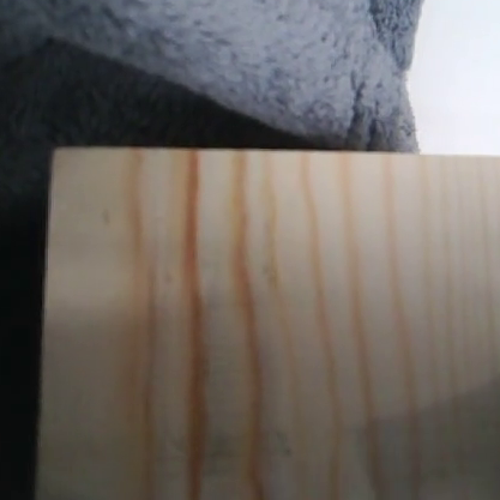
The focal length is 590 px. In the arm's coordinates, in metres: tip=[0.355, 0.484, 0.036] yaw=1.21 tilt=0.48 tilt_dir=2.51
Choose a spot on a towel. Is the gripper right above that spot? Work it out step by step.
Towel: at (196, 20)
Where the gripper would land: (286, 353)
Gap right in the image ≈ -0.020 m
Gap up in the image ≈ 0.054 m
Image right, in the arm's axes = (cos(yaw), sin(yaw)) = (cos(1.21), sin(1.21)) = (0.353, 0.936)
Image up, in the arm's axes = (-sin(yaw), cos(yaw)) = (-0.936, 0.353)
Move = gap right × image right + gap up × image up = -0.020 × (0.353, 0.936) + 0.054 × (-0.936, 0.353) = (-0.058, 0.000) m
Target = tip + move = (0.355, 0.484) + (-0.058, 0.000) = (0.297, 0.484) m
Distance to move = √((-0.058)² + 0.000²) = 0.058 m
Lined up (within 0.02 m)? 0.058 ≥ 0.02, so no
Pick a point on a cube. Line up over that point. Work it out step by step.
Cube: at (297, 320)
Where the gripper would land: (286, 353)
Gap right in the image ≈ -0.004 m
Gap up in the image ≈ 0.010 m
Image right, in the arm's axes = (cos(yaw), sin(yaw)) = (cos(1.21), sin(1.21)) = (0.353, 0.936)
Image up, in the arm's axes = (-sin(yaw), cos(yaw)) = (-0.936, 0.353)
Move = gap right × image right + gap up × image up = -0.004 × (0.353, 0.936) + 0.010 × (-0.936, 0.353) = (-0.011, 0.000) m
Target = tip + move = (0.355, 0.484) + (-0.011, 0.000) = (0.344, 0.484) m
Distance to move = √((-0.011)² + 0.000²) = 0.011 m
Lined up already (within 0.02 m)? 0.011 < 0.02, so yes
